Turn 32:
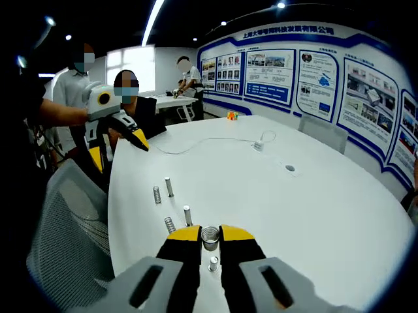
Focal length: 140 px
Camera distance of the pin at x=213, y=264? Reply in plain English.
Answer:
The camera is 15.8 cm from the pin at x=213, y=264.
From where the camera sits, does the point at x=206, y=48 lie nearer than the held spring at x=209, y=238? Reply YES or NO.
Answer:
NO
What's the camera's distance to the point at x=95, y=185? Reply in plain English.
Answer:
About 28.9 cm.
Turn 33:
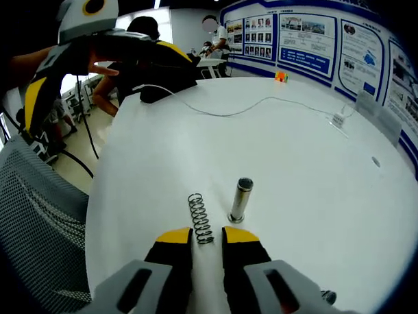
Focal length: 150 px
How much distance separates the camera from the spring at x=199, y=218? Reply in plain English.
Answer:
Depth: 13.2 cm.
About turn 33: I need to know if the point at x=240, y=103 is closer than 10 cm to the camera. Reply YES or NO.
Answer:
NO
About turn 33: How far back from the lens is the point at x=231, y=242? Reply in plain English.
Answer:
About 7.8 cm from the camera.
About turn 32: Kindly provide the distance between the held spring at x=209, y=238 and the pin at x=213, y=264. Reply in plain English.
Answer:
Looks like 9.5 cm.
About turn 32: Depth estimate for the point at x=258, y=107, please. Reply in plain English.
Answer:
The depth is 253.1 cm.
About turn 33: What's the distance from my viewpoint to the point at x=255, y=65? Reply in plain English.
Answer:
Around 268.5 cm.
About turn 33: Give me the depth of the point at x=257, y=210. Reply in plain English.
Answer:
I'd estimate 14.1 cm.
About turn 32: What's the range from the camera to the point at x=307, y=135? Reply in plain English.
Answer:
82.5 cm or so.
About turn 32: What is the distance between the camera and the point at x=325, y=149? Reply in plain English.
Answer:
Roughly 65.1 cm from the viewpoint.
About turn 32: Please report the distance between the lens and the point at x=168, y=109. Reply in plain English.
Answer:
That's 239.5 cm.
